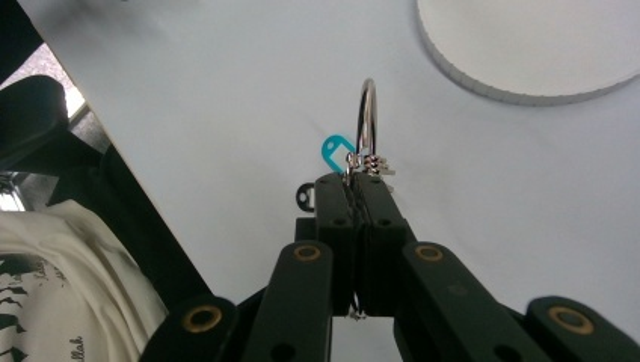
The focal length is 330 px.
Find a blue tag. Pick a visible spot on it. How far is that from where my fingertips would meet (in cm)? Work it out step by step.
Where the fingertips would meet: at (345, 199), depth ~ 11.2 cm
Blue tag: at (337, 147), depth ~ 25.1 cm
Forward = object depth - fingertip depth = 25.1 - 11.2 = 13.9 cm
Right of the fingertips ~ 0.5 cm
Down from the fingertips ~ -3.2 cm
Total distance = sqrt(forward**2 + right**2 + down**2) = sqrt(13.9**2 + 0.5**2 + (-3.2)**2) = 14.3 cm
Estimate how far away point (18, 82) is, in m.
0.414
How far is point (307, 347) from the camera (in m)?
0.048
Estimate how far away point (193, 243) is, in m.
0.274
